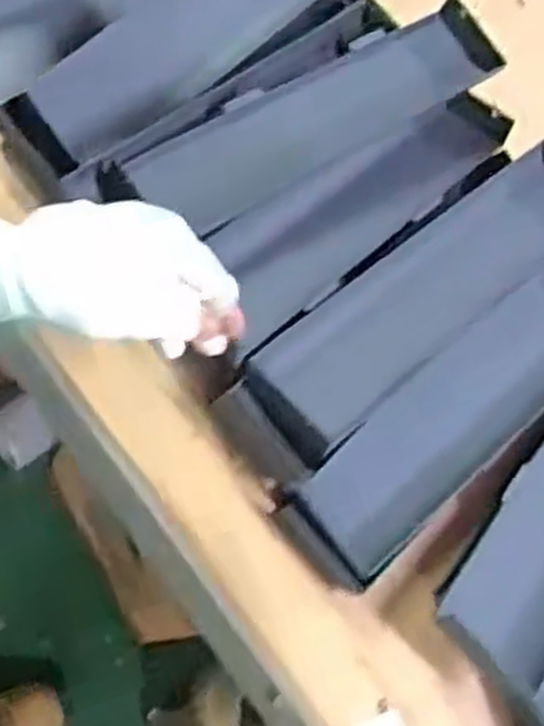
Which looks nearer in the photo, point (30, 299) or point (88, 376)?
point (30, 299)

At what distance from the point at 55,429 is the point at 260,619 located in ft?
2.348

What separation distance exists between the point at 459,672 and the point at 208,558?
0.186 metres

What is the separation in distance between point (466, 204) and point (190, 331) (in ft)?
1.006

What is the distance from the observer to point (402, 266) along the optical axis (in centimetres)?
63.6

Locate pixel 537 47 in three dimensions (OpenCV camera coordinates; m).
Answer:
(0.242, -0.288, 0.829)

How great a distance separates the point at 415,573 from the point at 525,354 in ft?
0.603

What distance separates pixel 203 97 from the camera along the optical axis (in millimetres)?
639

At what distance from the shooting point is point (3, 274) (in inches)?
15.39

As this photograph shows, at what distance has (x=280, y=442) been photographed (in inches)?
22.68

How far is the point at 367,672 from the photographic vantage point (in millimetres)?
577

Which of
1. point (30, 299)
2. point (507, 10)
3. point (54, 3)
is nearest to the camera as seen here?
point (30, 299)

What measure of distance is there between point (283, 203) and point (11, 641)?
832 mm

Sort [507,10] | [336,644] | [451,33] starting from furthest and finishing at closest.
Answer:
[507,10] → [451,33] → [336,644]

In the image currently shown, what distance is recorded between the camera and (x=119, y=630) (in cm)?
121.0

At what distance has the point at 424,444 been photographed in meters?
0.624

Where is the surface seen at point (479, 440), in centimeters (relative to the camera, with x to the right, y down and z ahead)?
(14.7, 5.5, 64.5)

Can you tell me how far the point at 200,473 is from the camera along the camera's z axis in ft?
1.963

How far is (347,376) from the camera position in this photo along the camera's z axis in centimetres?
59.5

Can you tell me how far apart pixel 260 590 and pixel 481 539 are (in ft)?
0.514

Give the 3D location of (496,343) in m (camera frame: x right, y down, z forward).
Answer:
(0.164, -0.014, 0.665)

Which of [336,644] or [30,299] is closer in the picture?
[30,299]

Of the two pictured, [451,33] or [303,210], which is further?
[451,33]
